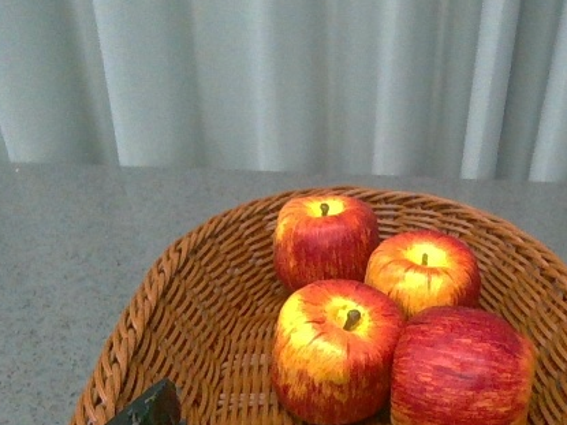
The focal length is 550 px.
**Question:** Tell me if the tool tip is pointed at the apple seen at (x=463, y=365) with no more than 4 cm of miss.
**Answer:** no

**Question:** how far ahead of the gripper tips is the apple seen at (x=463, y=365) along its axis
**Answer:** 0.10 m along the approach axis.

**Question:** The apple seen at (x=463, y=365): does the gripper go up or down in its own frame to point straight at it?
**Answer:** Move the gripper down.

